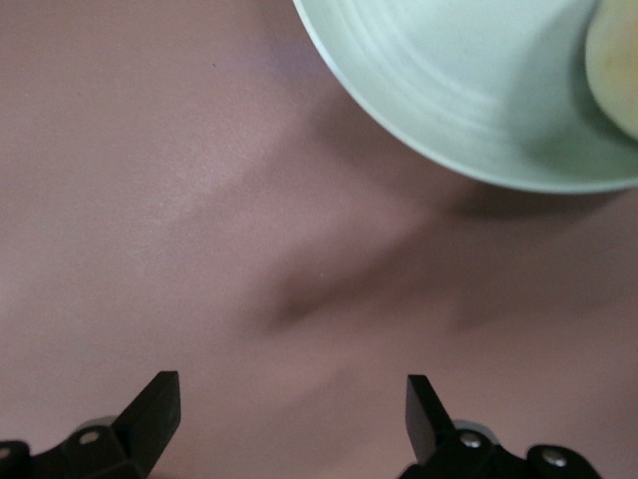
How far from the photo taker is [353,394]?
21.4 centimetres

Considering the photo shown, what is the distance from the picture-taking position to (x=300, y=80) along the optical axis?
6.89 inches

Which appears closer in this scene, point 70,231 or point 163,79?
point 163,79

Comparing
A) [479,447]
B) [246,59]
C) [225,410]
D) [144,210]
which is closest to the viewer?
[479,447]

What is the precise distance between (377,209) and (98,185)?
144 mm

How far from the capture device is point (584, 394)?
0.655 ft

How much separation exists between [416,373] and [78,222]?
0.652ft

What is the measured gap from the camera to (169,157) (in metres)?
0.191

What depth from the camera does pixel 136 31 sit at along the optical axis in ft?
0.585

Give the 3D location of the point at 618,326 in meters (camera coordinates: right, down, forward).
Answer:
(0.147, 0.042, 0.189)

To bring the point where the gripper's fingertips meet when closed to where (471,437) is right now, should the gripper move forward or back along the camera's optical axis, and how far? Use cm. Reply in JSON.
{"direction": "back", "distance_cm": 6.1}

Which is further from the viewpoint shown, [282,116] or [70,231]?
[70,231]

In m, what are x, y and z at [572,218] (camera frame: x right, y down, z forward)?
(0.118, -0.011, 0.180)

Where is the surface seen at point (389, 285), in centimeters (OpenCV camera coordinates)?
(3.4, 2.3, 19.7)

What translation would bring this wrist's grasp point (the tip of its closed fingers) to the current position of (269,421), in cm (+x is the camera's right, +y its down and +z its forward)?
(-1.9, 4.5, 6.0)

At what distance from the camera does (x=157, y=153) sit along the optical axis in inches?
7.54

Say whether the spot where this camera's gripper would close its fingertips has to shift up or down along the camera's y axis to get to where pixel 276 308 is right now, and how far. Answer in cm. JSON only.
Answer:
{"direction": "up", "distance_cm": 2.4}

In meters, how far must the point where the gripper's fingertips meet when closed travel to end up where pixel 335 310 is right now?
0.049

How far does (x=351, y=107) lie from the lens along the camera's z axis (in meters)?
0.176

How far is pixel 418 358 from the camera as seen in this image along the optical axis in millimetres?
205

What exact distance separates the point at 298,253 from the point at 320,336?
1.86 inches

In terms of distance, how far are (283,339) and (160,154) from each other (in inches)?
4.54

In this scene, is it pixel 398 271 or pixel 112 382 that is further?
pixel 112 382

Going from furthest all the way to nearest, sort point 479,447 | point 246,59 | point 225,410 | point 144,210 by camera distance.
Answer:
point 225,410 > point 144,210 > point 246,59 > point 479,447

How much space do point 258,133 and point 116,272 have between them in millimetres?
111

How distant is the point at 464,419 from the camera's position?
21.0 centimetres

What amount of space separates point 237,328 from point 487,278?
133mm
